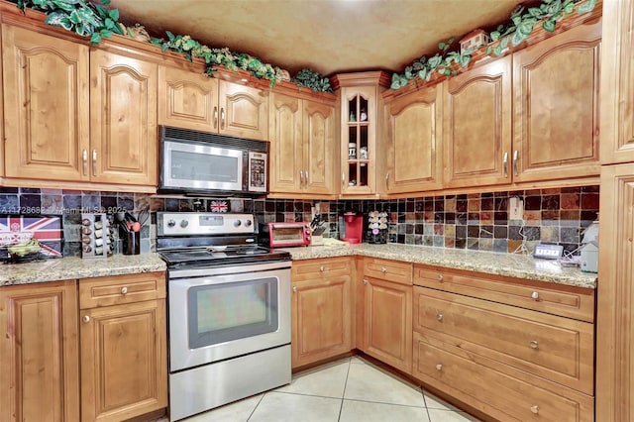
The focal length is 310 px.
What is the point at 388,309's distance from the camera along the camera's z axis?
223 cm

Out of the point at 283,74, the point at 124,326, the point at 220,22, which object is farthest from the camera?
the point at 283,74

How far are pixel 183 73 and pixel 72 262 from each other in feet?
4.28

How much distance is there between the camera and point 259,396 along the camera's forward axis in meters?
2.00

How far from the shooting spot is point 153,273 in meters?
1.70

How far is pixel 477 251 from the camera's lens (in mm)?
2273

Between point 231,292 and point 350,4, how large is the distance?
6.04 ft

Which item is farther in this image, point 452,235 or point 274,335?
point 452,235

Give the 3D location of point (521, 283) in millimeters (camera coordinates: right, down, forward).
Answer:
(1013, 361, 1549)

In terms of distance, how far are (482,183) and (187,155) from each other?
75.0 inches

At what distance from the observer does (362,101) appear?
2676 mm

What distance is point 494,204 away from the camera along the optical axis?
2.21 meters

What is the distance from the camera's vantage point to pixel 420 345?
2031 millimetres

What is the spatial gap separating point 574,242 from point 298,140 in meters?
1.95

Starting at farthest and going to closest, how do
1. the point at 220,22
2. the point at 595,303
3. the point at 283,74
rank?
1. the point at 283,74
2. the point at 220,22
3. the point at 595,303

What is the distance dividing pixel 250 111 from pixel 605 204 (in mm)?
2078

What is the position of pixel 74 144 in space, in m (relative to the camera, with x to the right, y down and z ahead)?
(-1.34, -0.37, 1.73)

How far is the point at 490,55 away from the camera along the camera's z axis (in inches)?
75.8

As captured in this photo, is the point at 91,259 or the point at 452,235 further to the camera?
the point at 452,235

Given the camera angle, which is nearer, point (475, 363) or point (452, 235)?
point (475, 363)

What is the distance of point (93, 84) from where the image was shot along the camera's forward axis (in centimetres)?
176

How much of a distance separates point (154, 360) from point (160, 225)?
0.87 m

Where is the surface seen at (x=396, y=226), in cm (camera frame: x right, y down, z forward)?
(73, 14, 287)
